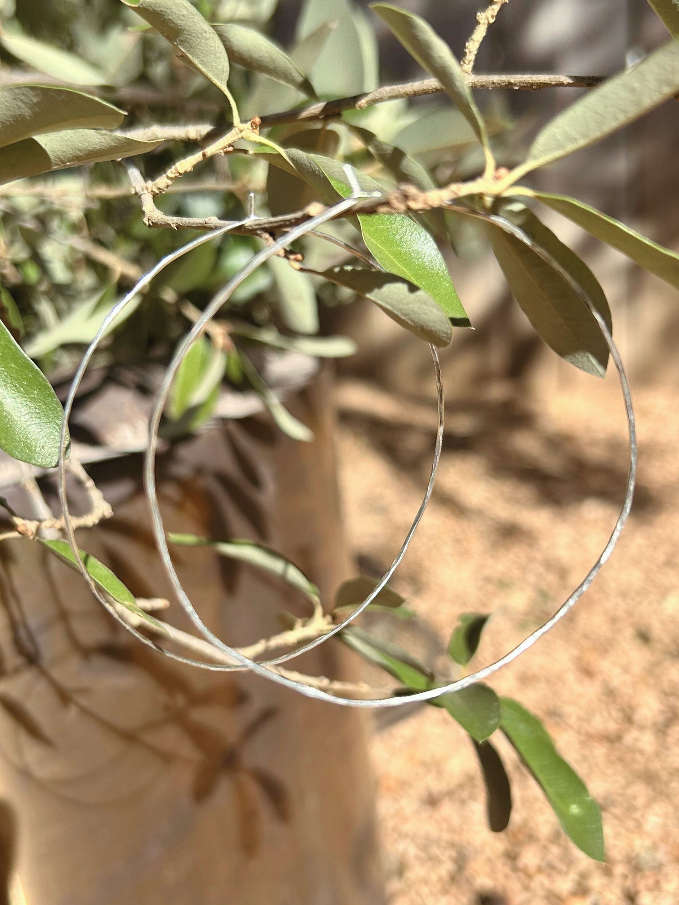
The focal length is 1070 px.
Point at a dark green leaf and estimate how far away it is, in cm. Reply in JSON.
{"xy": [400, 243], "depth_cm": 13.9}
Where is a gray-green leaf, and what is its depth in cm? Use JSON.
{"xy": [553, 297], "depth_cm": 14.5}
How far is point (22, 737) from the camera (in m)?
0.193
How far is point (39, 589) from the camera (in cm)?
18.9
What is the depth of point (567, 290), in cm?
14.4
